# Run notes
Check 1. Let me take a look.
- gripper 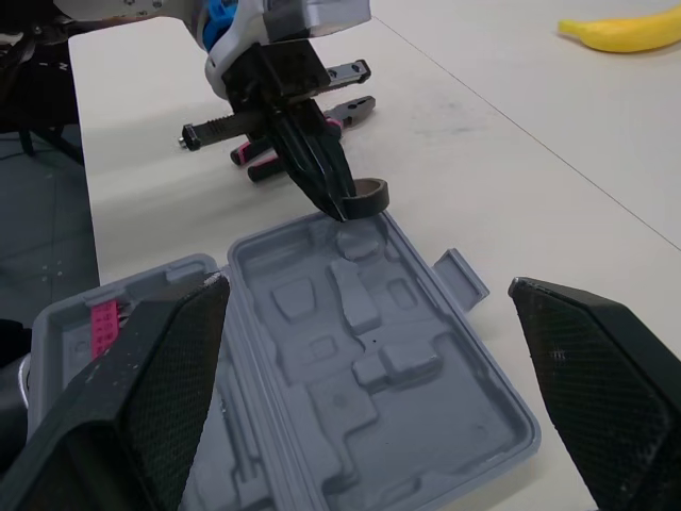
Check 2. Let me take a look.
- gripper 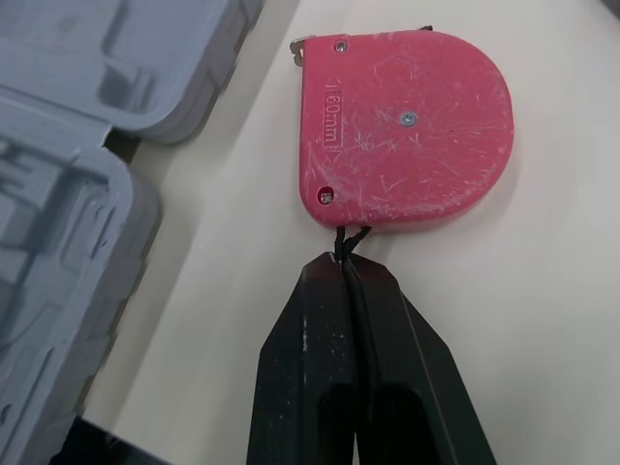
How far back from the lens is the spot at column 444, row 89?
By my estimate, the spot at column 444, row 89 is 9.7 centimetres from the camera.
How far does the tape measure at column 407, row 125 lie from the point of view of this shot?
Relative to the camera, the tape measure at column 407, row 125 sits at a depth of 9.6 centimetres.
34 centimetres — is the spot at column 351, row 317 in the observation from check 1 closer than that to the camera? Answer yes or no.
Yes.
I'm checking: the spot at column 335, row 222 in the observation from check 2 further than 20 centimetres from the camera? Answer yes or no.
No.
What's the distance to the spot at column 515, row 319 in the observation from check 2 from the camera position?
The camera depth at the spot at column 515, row 319 in the observation from check 2 is 9.7 centimetres.
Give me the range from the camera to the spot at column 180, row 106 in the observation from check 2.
The camera sees the spot at column 180, row 106 in the observation from check 2 at a depth of 11.1 centimetres.
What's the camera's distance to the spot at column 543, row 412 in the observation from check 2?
The z-distance from the camera to the spot at column 543, row 412 in the observation from check 2 is 9.2 centimetres.
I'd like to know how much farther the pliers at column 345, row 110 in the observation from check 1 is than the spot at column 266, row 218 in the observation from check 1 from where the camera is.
The extra depth of the pliers at column 345, row 110 in the observation from check 1 over the spot at column 266, row 218 in the observation from check 1 is 6.3 centimetres.
